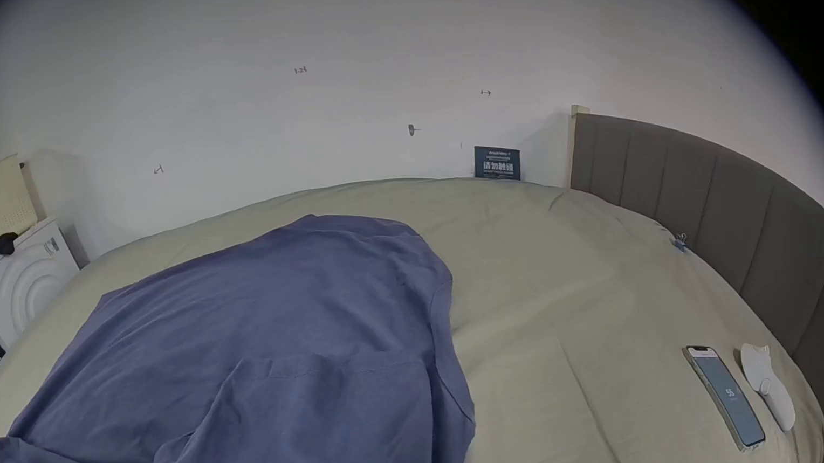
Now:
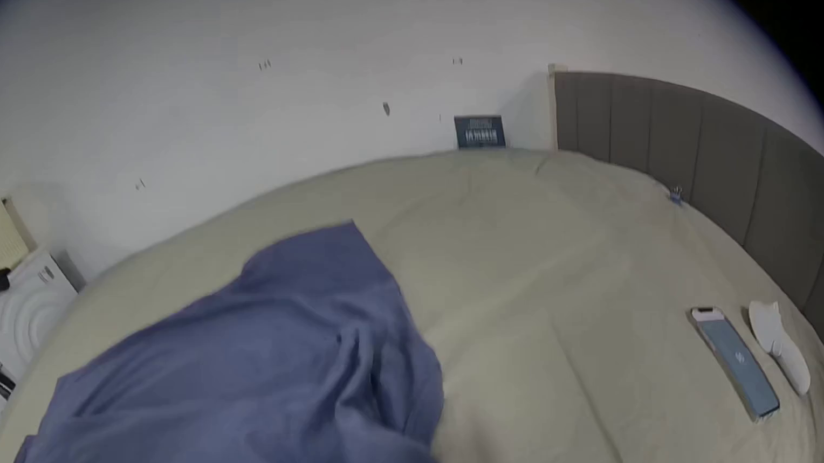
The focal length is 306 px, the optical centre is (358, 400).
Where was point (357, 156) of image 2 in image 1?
[376, 172]
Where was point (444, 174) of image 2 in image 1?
[462, 200]
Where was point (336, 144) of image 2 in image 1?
[358, 158]
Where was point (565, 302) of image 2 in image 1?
[574, 328]
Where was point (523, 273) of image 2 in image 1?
[536, 298]
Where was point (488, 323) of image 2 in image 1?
[504, 339]
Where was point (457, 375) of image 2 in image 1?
[475, 383]
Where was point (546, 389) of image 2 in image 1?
[556, 403]
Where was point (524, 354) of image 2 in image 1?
[537, 370]
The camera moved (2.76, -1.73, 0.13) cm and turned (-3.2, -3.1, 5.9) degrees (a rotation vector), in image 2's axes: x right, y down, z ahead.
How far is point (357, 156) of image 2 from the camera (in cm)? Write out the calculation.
Match in image 1: (376, 172)
Lens distortion: too large to triangulate
Depth by eye ≈ 84.1 cm
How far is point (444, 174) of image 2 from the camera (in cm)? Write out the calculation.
Match in image 1: (462, 200)
Lens distortion: too large to triangulate
Depth by eye ≈ 52.3 cm
